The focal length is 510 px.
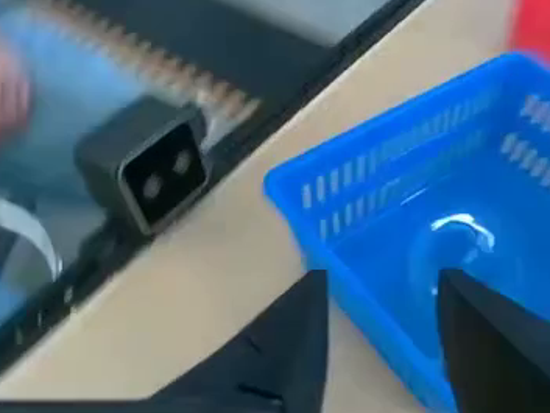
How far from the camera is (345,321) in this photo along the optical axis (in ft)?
0.702

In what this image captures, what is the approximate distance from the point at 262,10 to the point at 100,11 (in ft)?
1.779

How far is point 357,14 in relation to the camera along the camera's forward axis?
182.5cm

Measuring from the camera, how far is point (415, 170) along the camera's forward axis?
0.798 feet

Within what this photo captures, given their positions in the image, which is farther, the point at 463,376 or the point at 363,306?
the point at 363,306

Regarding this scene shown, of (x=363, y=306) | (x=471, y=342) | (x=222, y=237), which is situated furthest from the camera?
(x=222, y=237)

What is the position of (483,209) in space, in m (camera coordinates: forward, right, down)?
(0.247, 0.106, 0.002)

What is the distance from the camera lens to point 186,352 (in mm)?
211

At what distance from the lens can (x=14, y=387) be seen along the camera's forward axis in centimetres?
20.7

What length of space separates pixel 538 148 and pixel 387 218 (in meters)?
0.088

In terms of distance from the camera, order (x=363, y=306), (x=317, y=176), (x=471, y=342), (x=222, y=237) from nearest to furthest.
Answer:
1. (x=471, y=342)
2. (x=363, y=306)
3. (x=317, y=176)
4. (x=222, y=237)

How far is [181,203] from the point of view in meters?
0.243

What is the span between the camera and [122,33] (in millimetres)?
1743

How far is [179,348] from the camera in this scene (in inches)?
8.35

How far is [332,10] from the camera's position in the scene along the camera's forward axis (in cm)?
184.1

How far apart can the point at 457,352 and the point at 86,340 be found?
171mm

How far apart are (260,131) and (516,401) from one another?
237mm

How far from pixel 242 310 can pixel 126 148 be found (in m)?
0.081

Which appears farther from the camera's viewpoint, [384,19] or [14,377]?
[384,19]

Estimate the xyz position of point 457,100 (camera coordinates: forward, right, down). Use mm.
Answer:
(229, 85, -50)

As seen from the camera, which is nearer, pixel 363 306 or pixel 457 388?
pixel 457 388

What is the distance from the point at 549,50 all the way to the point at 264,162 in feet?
0.638

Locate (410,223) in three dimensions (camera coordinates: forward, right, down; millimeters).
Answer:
(244, 67, 8)
